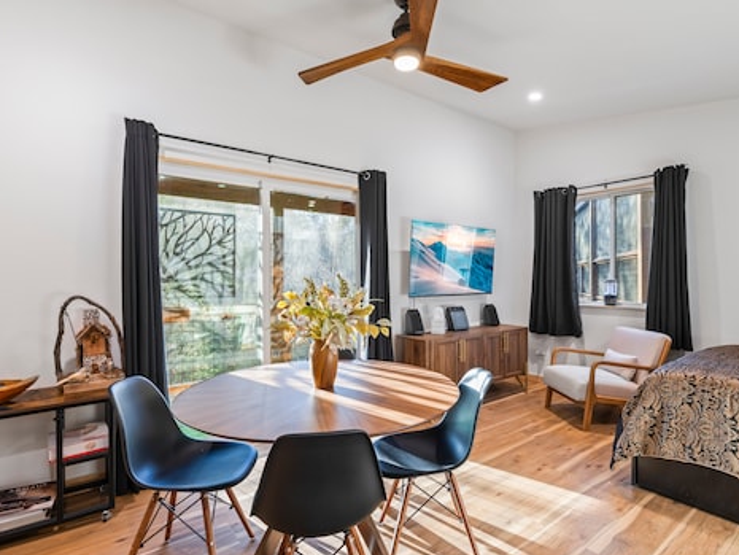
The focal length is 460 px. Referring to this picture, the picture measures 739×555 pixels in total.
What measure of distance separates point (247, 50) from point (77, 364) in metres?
2.38

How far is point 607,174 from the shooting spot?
4.85 meters

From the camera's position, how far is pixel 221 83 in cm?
327

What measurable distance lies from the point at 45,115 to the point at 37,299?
102cm

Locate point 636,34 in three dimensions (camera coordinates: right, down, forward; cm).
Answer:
(189, -172, 312)

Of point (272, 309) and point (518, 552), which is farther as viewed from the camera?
point (272, 309)

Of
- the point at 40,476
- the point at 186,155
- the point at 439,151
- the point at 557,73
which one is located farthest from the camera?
the point at 439,151

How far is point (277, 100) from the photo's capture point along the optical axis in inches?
139

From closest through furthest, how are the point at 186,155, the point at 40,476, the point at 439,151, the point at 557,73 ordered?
the point at 40,476 < the point at 186,155 < the point at 557,73 < the point at 439,151

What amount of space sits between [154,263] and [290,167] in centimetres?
128

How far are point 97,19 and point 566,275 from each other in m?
4.67

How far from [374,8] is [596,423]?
3.73 m

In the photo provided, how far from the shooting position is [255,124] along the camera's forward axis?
343 centimetres

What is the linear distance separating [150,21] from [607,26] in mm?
3021

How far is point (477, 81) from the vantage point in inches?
113

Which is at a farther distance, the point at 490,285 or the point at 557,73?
the point at 490,285

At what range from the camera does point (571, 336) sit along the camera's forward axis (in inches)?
200

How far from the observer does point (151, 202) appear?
287 centimetres

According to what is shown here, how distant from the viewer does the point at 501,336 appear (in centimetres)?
470

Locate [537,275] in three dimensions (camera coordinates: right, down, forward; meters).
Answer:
(2.00, -0.02, 5.27)

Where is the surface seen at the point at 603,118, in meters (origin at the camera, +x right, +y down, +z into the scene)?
(2.59, -1.76, 4.90)

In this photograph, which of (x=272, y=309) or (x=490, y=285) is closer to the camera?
(x=272, y=309)

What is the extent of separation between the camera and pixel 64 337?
270 cm
